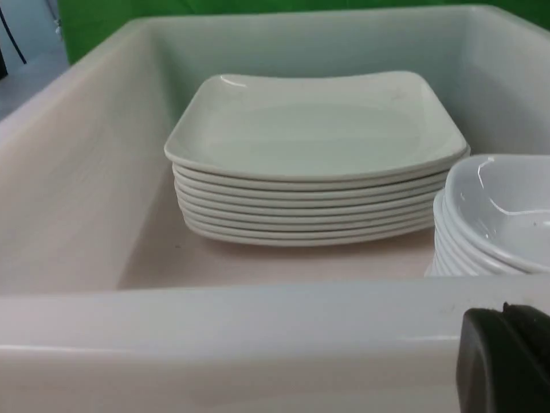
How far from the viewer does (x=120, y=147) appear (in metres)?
0.414

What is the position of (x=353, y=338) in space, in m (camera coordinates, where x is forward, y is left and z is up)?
(0.140, -0.021, -0.036)

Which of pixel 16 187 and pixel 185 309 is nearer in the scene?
pixel 185 309

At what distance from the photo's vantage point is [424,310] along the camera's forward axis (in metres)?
0.146

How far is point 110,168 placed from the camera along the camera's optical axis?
39.3 centimetres

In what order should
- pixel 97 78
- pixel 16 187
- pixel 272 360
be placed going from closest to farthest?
pixel 272 360
pixel 16 187
pixel 97 78

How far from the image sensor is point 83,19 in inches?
20.37

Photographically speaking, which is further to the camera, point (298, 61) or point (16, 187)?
point (298, 61)

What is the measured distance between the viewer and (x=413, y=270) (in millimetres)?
386

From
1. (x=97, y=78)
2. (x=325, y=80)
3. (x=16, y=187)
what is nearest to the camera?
(x=16, y=187)

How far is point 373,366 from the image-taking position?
14.1 centimetres

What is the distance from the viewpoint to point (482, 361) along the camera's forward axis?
3.79 inches

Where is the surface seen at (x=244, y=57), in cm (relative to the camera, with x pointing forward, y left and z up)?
(58.0, 3.4, 16.5)

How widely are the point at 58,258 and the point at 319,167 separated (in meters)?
0.198

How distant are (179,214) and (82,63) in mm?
146

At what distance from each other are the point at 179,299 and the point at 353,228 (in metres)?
0.233

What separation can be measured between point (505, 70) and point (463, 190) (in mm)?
255

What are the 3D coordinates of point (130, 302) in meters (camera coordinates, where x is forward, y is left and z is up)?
(0.157, 0.043, -0.029)

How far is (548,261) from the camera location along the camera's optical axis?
247 mm

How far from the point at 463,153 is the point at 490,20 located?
21.5cm

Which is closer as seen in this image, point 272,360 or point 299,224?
point 272,360

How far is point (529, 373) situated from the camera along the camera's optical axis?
0.086m

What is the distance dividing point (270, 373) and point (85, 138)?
267 millimetres
